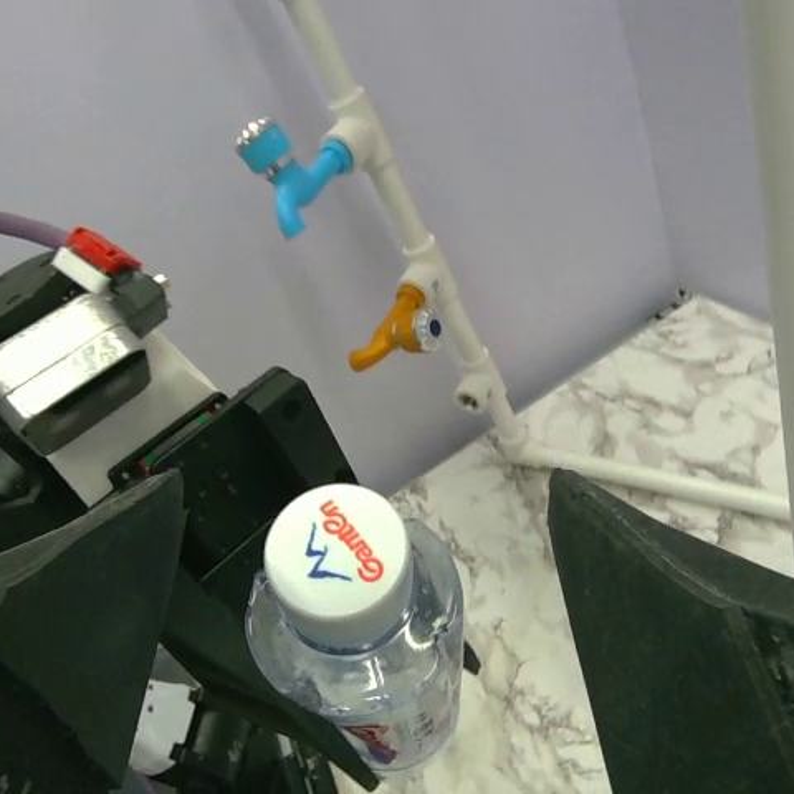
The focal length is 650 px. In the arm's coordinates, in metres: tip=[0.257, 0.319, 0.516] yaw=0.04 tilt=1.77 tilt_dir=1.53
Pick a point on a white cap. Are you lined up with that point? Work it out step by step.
White cap: at (334, 566)
Spot straight below the gripper: (399, 544)
Offset right in the picture ≈ -0.007 m
Offset up in the picture ≈ -0.020 m
Picture right, in the arm's axes = (cos(yaw), sin(yaw)) = (cos(0.04), sin(0.04)) = (0.999, 0.040)
Picture up, in the arm's axes = (-sin(yaw), cos(yaw)) = (-0.040, 0.999)
Move = offset right × picture right + offset up × picture up = -0.007 × (0.999, 0.040) + (-0.020) × (-0.040, 0.999) = (-0.006, -0.020) m
Goal = tip + move = (0.257, 0.319) + (-0.006, -0.020) = (0.251, 0.299) m
Length of the move = √((-0.006)² + (-0.020)²) = 0.021 m
Lined up (within 0.02 m)? 0.021 ≥ 0.02, so no
